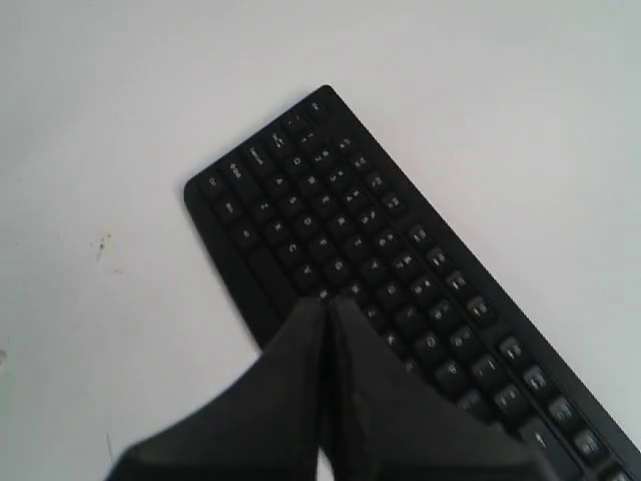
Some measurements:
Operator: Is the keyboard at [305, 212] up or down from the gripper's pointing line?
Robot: down
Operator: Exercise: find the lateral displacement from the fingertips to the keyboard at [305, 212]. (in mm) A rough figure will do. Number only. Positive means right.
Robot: -8
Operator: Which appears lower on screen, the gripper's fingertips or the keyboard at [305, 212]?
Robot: the gripper's fingertips
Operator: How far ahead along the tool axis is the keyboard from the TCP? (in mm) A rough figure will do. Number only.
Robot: 218
